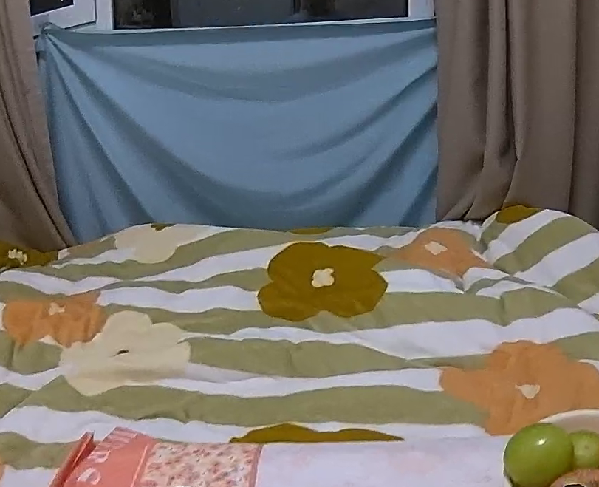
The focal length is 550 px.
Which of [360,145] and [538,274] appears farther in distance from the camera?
[360,145]

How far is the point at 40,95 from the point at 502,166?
1266mm

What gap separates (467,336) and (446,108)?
2.277 ft

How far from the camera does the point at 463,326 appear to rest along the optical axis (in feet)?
3.06

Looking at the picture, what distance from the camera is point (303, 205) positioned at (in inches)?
64.99

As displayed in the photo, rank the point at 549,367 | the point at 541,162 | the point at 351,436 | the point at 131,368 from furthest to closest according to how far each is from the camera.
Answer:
the point at 541,162 > the point at 131,368 > the point at 549,367 > the point at 351,436

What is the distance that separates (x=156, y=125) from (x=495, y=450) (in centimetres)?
138.6

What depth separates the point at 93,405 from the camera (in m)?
0.86

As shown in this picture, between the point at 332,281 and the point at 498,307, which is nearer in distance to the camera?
the point at 498,307

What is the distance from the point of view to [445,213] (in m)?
1.50

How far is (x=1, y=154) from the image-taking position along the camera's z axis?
140.5 cm

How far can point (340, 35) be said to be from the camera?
1.49m

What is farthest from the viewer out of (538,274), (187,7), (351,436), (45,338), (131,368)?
(187,7)

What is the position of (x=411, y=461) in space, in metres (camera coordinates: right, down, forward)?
(0.097, 0.190, 0.450)

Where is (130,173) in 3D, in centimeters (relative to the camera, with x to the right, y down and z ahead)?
(-51.2, -22.8, 161.9)

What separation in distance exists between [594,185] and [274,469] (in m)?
1.36

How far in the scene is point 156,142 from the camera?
1.59 m

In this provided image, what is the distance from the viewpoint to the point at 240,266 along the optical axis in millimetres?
1197

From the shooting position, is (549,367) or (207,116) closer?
(549,367)

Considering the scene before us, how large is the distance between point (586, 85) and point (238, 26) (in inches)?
37.97

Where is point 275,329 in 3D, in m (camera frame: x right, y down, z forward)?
(-0.044, 0.155, 0.997)

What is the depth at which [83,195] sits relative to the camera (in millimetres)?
1635

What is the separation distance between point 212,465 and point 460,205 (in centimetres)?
114.6
